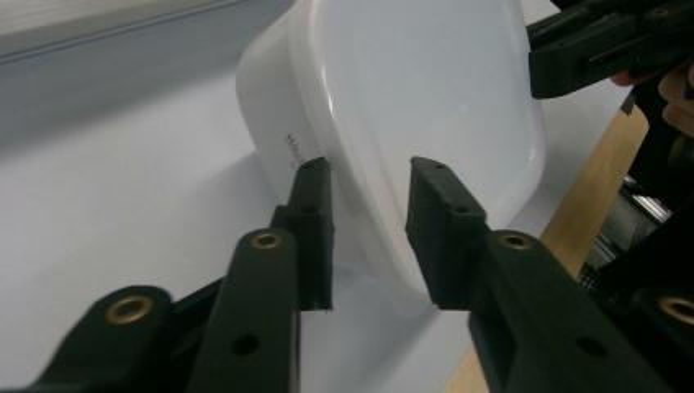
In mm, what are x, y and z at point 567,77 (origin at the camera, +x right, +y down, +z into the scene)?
(98, -53, 157)

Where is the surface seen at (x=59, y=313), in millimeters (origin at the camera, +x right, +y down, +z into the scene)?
(-102, 41, 125)

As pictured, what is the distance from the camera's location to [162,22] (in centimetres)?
19.9

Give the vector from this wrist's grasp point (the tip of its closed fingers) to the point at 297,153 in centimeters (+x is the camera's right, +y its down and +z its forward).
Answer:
(-2.7, -1.7, 0.8)

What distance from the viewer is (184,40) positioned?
0.653 ft

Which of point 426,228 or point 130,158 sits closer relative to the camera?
point 426,228

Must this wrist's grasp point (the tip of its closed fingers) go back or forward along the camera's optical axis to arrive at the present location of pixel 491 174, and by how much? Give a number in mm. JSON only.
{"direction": "forward", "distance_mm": 46}

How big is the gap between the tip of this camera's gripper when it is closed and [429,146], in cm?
3.5

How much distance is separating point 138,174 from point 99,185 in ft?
0.051

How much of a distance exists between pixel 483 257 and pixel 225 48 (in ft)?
0.640

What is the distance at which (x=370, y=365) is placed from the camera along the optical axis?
0.154 m

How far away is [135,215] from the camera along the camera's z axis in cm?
14.9

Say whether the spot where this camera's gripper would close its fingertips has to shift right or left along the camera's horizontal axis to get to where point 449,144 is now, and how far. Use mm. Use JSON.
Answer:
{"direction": "right", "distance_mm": 30}

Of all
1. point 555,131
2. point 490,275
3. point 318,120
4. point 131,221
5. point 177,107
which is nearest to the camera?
point 490,275

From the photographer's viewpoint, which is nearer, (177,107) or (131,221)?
(131,221)

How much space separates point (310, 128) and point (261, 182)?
0.078 meters

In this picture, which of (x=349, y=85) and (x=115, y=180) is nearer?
(x=349, y=85)

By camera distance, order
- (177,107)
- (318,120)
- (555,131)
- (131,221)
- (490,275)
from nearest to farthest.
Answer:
(490,275)
(318,120)
(131,221)
(177,107)
(555,131)

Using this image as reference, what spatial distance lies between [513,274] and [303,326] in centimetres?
11.1

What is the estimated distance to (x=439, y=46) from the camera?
0.137m

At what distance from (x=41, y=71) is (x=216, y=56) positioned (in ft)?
0.263

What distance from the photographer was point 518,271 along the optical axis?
0.062 metres

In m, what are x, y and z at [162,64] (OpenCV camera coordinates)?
(-0.097, -0.070, 0.187)

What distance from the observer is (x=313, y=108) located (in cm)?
9.9

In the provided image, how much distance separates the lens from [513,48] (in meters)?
0.166

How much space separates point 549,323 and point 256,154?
0.514 feet

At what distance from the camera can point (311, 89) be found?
98 millimetres
